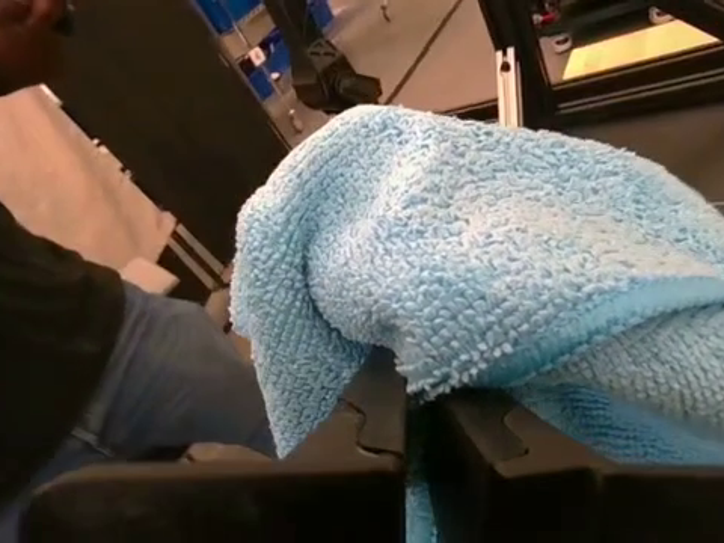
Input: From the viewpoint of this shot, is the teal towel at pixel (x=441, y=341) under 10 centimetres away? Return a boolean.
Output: True
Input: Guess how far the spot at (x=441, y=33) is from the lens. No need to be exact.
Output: 335 centimetres.
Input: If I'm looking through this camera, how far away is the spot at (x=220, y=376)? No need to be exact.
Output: 82 centimetres.
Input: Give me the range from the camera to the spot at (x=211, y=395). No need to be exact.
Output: 81 centimetres.
